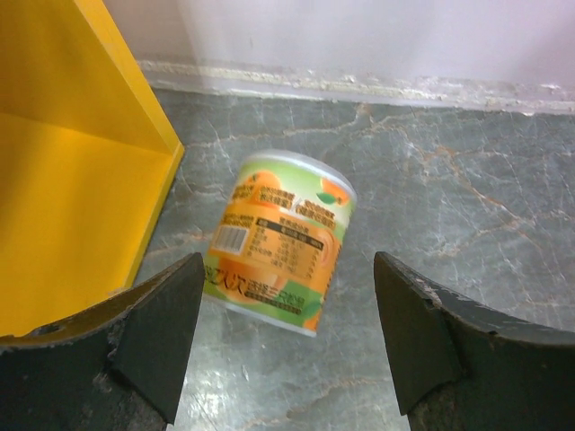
1. The pale-lidded can at pixel column 274, row 249: how wide?
Something like 6.7 centimetres.
2. Find the distance between the pale-lidded can at pixel column 274, row 249 and the camera.
Roughly 17.4 centimetres.
